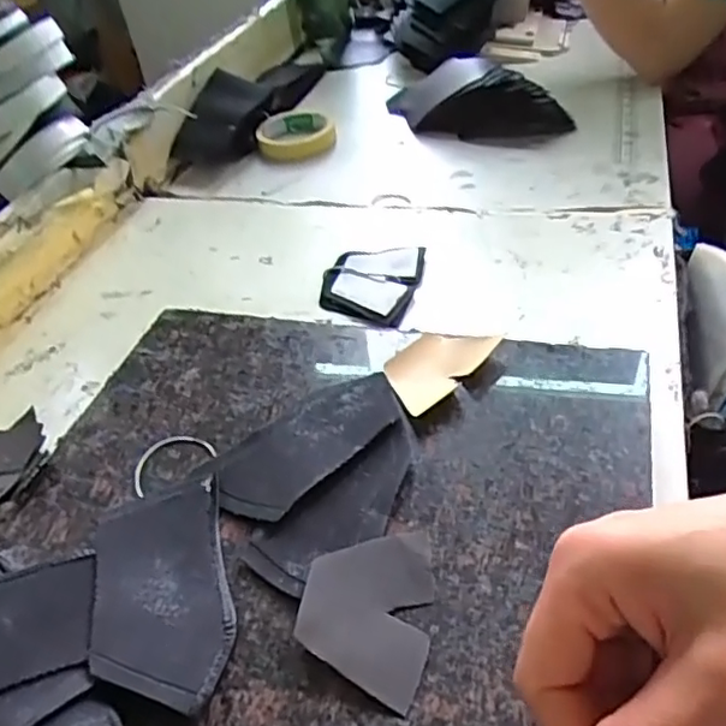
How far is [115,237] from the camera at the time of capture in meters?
0.68

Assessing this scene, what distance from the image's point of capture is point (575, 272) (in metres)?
0.55

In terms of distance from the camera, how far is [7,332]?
58.5cm

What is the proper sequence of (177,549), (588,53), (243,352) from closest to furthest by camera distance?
(177,549), (243,352), (588,53)

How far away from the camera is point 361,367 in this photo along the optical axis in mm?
463

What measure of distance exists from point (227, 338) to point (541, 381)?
8.89 inches

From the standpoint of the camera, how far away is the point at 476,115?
29.53 inches

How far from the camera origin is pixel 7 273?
1.938 feet

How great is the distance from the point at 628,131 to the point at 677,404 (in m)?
0.41

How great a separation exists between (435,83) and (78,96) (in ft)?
4.97

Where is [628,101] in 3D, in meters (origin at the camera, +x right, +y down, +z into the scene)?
(0.301, -0.297, 0.783)

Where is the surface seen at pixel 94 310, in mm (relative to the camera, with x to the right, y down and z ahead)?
(-232, -45, 596)

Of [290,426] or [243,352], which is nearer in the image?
[290,426]

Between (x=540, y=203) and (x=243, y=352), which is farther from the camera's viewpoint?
(x=540, y=203)

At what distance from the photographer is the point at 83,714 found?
0.29 m

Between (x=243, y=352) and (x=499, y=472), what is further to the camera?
(x=243, y=352)

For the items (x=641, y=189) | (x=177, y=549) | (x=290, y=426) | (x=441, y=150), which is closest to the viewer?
(x=177, y=549)

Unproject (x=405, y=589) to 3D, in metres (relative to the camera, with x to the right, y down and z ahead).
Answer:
(0.021, 0.112, 0.340)

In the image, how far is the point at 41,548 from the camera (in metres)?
0.38

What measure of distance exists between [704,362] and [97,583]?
453 mm

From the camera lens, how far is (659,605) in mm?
214

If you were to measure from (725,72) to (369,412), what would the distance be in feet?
2.42

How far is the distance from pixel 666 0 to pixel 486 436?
60.5cm
